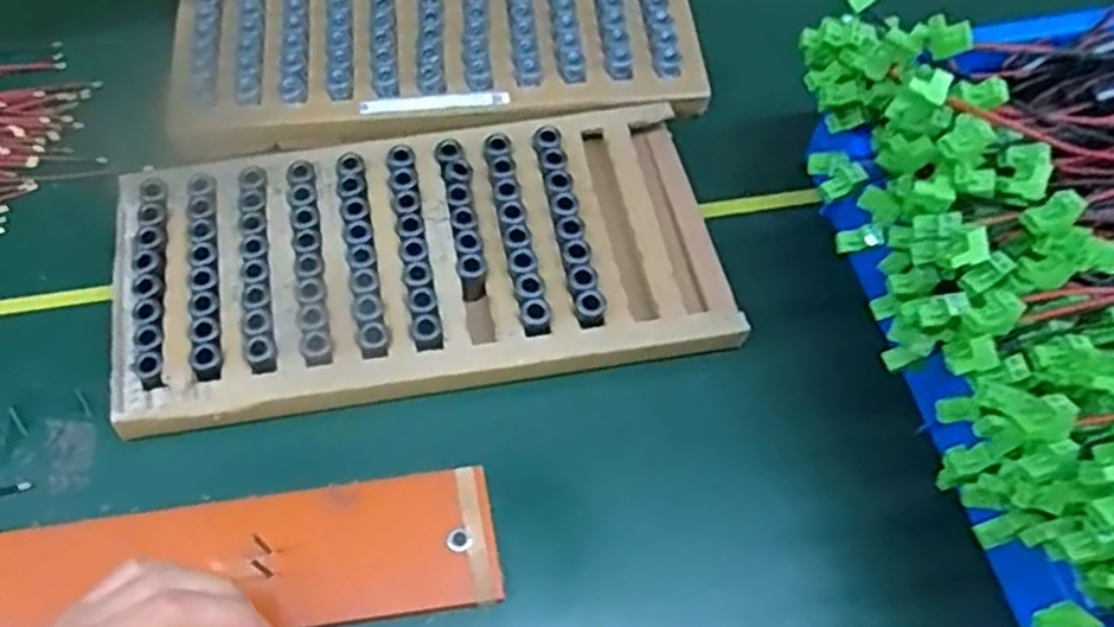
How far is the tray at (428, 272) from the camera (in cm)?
50.2
